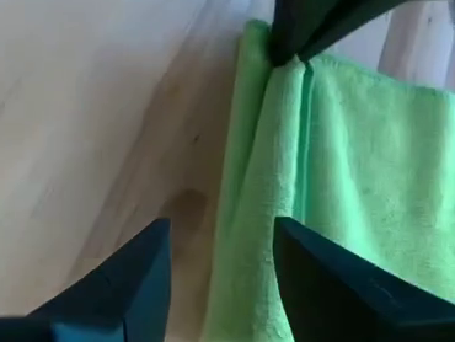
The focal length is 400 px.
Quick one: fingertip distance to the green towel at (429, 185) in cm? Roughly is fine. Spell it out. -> fourteen centimetres
